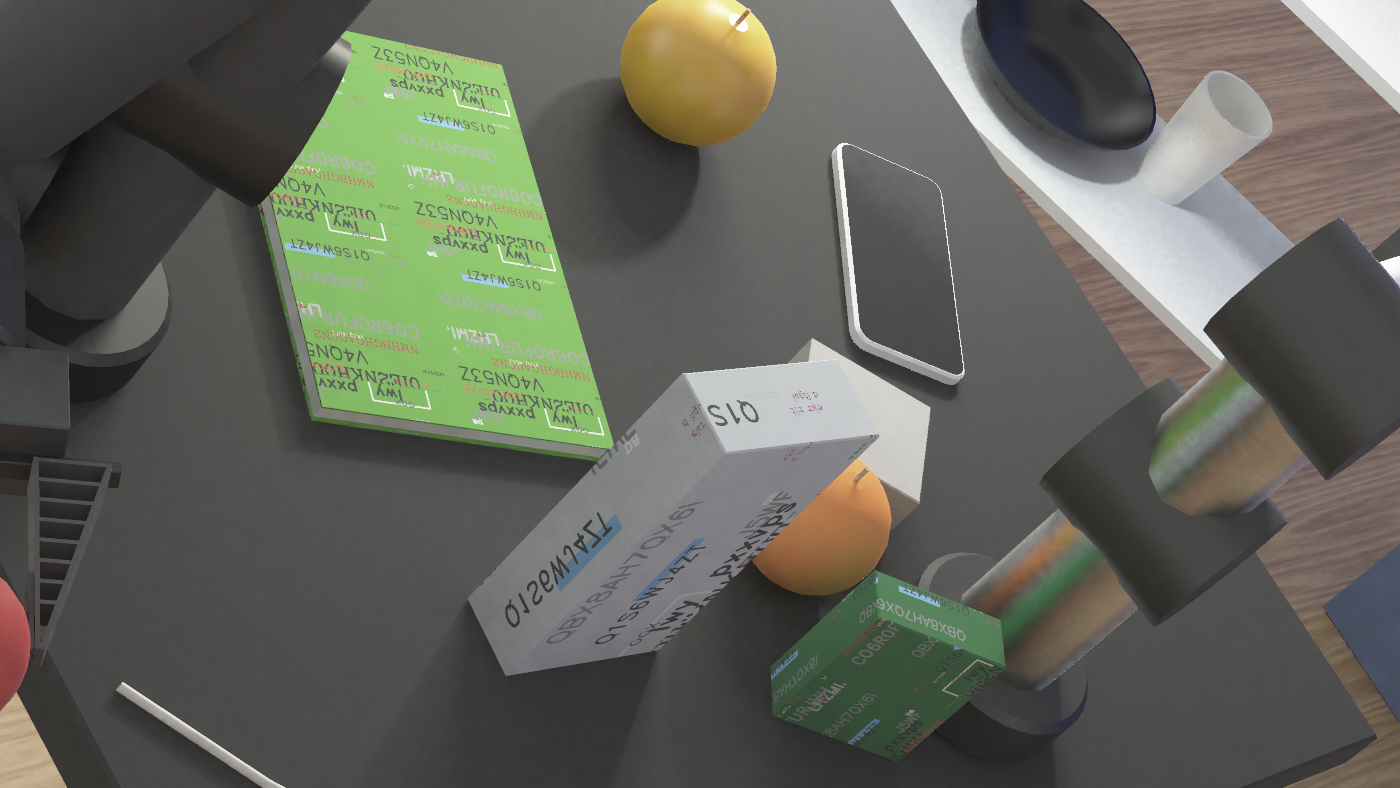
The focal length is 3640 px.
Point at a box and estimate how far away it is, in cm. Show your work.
Position in the image: (672, 513)
Endpoints: (504, 672), (827, 360)
Apparent span = √((827 − 504)² + (672 − 360)²) = 449 px
Physical span ≈ 20.1 cm
Distance from the camera = focal length × physical span / apparent span = 3640 × 20.1 / 449 = 162.9 cm
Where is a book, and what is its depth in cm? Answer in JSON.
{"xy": [429, 264], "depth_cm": 173.1}
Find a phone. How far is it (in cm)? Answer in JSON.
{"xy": [896, 264], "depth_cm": 195.0}
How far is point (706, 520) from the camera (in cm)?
156.2
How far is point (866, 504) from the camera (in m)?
1.721
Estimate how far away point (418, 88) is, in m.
1.804
